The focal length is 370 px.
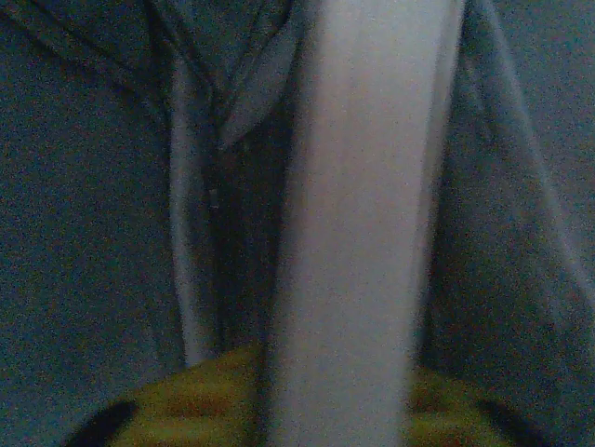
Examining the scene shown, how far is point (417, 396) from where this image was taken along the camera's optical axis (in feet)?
0.230

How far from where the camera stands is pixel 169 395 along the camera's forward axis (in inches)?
2.64

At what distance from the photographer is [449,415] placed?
5.9 cm

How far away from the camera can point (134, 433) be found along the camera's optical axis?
0.184 feet

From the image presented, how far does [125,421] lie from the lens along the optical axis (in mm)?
59

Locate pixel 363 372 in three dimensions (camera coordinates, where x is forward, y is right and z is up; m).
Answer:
(0.054, 0.010, -0.021)

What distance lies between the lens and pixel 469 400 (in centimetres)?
6.3

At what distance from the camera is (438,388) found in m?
0.067

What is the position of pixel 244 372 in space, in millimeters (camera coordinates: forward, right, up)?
(74, -11, -29)

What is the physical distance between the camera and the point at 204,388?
7.1 cm

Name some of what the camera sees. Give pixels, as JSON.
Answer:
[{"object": "pale flat band", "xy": [363, 186]}]
